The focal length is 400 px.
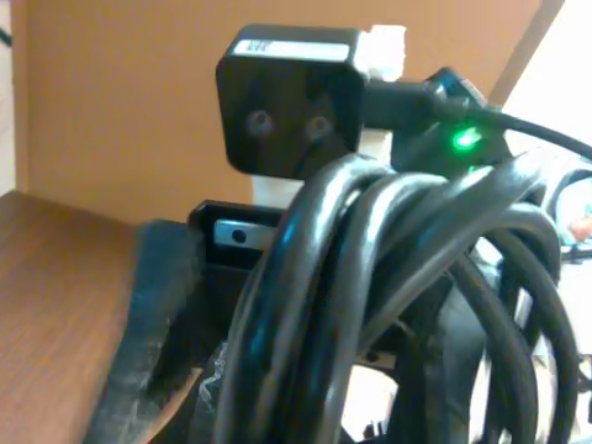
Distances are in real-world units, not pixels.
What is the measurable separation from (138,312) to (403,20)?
736 mm

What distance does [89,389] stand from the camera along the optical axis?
492 millimetres

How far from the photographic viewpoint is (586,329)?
0.23 m

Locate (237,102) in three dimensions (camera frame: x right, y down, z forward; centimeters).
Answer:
(-1.8, -3.6, 12.2)

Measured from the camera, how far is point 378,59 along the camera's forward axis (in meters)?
0.11

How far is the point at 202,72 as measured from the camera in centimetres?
72.1

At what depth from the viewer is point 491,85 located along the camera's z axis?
29.50 inches

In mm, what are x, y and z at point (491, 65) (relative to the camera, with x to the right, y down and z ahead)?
(346, -277, 735)

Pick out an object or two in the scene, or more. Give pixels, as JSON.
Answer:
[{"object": "cables", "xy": [389, 284]}]

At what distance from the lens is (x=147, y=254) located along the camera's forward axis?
12.3cm

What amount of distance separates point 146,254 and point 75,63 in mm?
753

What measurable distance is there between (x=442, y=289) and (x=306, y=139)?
59 mm

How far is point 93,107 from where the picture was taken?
74.6 cm

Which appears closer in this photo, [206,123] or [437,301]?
[437,301]

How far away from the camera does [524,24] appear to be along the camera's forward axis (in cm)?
70.5

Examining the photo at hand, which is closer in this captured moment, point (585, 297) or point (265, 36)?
point (265, 36)

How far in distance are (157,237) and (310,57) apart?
0.07m

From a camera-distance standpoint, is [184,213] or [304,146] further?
[184,213]
